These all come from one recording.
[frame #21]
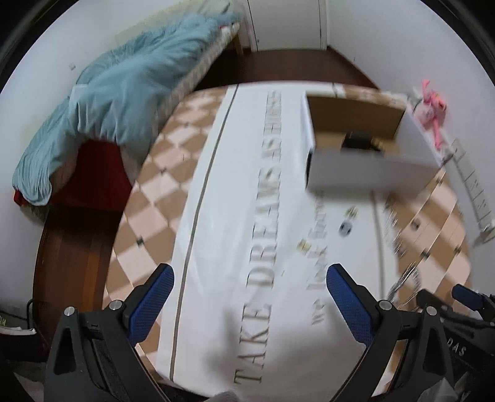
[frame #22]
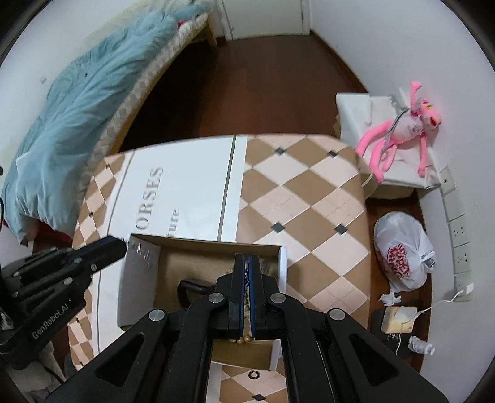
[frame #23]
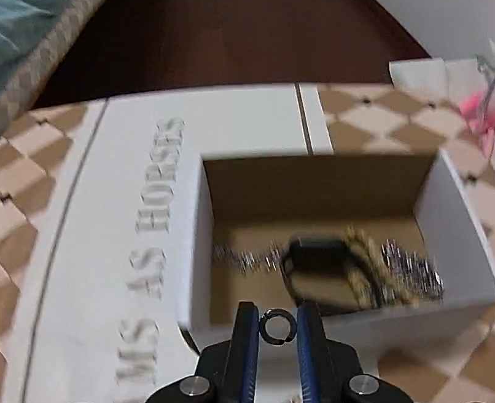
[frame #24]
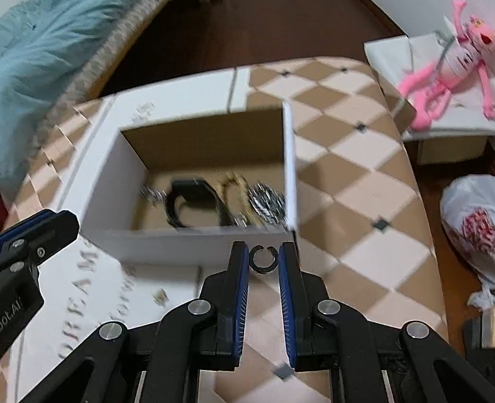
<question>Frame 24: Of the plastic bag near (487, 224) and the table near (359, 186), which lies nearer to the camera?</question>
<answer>The table, by the look of it.</answer>
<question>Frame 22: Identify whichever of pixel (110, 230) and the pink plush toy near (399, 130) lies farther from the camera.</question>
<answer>The pink plush toy near (399, 130) is more distant.</answer>
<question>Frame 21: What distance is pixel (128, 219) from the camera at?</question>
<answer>Approximately 25.4 cm.</answer>
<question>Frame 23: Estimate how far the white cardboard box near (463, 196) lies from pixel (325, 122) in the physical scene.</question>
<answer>Somewhere around 18.9 cm.</answer>
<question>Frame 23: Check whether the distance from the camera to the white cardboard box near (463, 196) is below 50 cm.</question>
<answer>yep</answer>
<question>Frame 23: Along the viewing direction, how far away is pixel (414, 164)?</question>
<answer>25.8 cm, roughly.</answer>
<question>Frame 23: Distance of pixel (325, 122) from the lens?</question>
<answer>It's roughly 38.1 cm from the lens.</answer>
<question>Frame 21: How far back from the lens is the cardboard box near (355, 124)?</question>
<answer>24.3 cm or so.</answer>
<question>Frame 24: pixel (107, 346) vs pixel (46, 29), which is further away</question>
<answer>Pixel (46, 29) lies farther out.</answer>
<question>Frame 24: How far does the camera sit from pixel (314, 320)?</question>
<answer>Its depth is about 7.5 cm.</answer>
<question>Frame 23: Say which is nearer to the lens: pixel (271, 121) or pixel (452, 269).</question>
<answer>pixel (452, 269)</answer>
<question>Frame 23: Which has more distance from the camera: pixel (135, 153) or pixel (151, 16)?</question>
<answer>Pixel (151, 16) is farther.</answer>
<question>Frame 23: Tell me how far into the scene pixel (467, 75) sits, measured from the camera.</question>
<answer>Roughly 84.9 cm from the viewpoint.</answer>
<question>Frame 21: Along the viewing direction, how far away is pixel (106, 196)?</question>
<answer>About 50.4 cm.</answer>
